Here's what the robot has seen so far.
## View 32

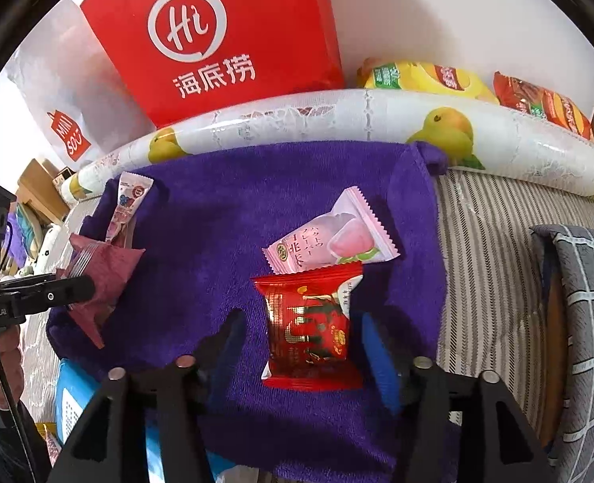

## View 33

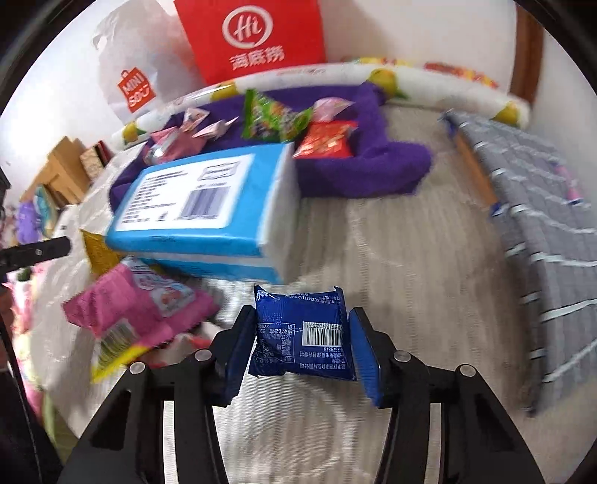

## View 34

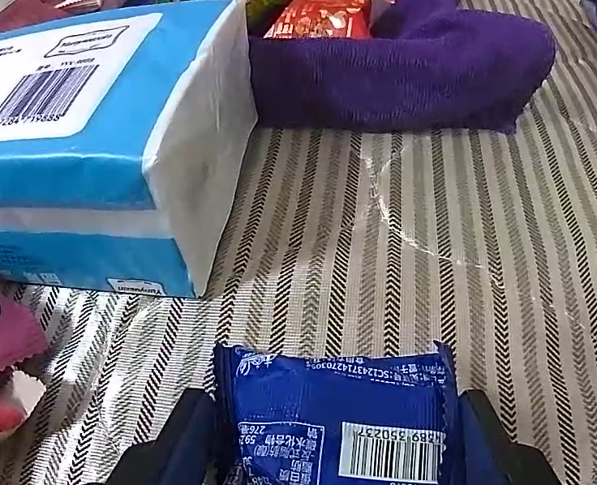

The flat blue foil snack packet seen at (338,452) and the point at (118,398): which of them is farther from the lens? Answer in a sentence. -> Of the pair the flat blue foil snack packet seen at (338,452) and the point at (118,398), the one farther out is the point at (118,398).
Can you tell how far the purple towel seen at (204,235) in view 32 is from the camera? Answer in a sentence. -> Along the camera's viewing axis, the purple towel seen at (204,235) in view 32 is 19.5 cm out.
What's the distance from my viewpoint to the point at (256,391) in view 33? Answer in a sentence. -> The camera is separated from the point at (256,391) in view 33 by 12.5 cm.
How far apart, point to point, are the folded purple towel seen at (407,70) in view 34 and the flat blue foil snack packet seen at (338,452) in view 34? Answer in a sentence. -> Going straight from the folded purple towel seen at (407,70) in view 34 to the flat blue foil snack packet seen at (338,452) in view 34 covers 13.1 cm.
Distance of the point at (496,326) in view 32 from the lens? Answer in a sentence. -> The distance from the camera to the point at (496,326) in view 32 is 11.4 cm.
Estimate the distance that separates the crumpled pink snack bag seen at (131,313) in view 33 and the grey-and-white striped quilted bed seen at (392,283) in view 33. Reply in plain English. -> Straight-line distance, the crumpled pink snack bag seen at (131,313) in view 33 to the grey-and-white striped quilted bed seen at (392,283) in view 33: 17.0 cm.
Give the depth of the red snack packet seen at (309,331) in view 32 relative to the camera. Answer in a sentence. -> Judging by eye, the red snack packet seen at (309,331) in view 32 is 11.1 cm from the camera.
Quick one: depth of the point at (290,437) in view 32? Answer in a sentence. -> The point at (290,437) in view 32 sits 10.2 cm from the camera.
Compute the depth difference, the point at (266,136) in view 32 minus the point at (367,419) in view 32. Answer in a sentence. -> How much farther the point at (266,136) in view 32 is than the point at (367,419) in view 32 from the camera: 8.3 cm.
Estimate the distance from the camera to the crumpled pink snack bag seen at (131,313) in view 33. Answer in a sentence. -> The camera sees the crumpled pink snack bag seen at (131,313) in view 33 at a depth of 10.3 cm.
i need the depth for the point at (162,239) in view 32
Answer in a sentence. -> The point at (162,239) in view 32 appears at a camera distance of 20.7 cm.
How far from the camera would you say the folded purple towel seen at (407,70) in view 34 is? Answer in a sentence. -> Judging by eye, the folded purple towel seen at (407,70) in view 34 is 17.0 cm from the camera.
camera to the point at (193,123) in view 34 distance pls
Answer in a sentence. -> The point at (193,123) in view 34 has a depth from the camera of 12.6 cm.
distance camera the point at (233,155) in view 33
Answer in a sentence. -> The camera depth at the point at (233,155) in view 33 is 15.5 cm.
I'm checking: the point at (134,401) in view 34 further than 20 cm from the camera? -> No.
